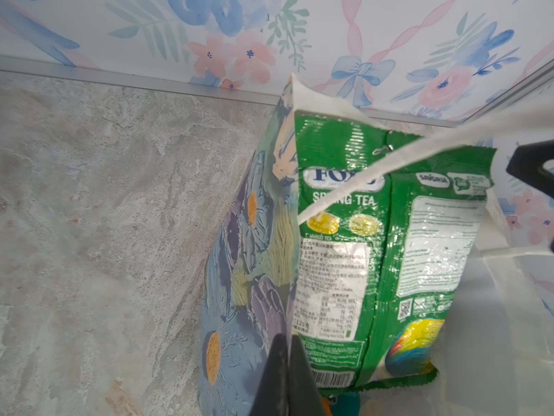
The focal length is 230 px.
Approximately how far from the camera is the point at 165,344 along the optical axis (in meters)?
0.282

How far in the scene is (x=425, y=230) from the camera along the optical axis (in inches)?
5.16

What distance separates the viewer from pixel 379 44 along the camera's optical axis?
43.8cm

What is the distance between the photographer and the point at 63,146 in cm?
32.0

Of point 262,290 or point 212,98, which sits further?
point 212,98

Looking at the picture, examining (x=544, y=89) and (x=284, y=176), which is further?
(x=544, y=89)

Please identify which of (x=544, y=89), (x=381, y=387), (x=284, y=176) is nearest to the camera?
(x=284, y=176)

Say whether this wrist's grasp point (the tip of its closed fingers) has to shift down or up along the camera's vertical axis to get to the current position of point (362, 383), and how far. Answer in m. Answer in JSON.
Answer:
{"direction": "down", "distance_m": 0.058}

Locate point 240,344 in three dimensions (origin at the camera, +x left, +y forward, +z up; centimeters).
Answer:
(2.0, 13.2, -7.3)

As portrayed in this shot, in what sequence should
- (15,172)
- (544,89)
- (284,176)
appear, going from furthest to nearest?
(544,89), (15,172), (284,176)

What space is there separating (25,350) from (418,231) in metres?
0.375

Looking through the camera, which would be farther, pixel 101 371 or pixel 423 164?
pixel 101 371

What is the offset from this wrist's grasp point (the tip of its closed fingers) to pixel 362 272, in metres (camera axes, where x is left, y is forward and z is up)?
(-0.044, 0.036, 0.019)

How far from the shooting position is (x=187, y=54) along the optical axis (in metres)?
0.391

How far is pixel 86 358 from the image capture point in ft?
0.844

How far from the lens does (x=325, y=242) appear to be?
12.3 cm

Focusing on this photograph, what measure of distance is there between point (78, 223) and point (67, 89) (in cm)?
18.5

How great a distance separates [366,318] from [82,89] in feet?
1.482

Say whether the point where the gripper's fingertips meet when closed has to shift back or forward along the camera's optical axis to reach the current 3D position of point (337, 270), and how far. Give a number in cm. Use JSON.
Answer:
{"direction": "forward", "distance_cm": 3.4}

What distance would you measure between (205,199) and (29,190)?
196 mm

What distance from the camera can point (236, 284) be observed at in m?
0.145

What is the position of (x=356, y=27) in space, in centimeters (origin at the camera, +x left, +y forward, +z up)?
(-13.7, 39.9, 29.0)

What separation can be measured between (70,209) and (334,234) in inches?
13.09

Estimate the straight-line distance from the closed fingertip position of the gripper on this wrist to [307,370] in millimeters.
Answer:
23

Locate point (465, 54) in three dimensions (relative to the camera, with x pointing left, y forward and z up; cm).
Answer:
(-41.6, 49.4, 31.4)

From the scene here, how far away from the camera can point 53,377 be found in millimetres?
245

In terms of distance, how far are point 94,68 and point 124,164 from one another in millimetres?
170
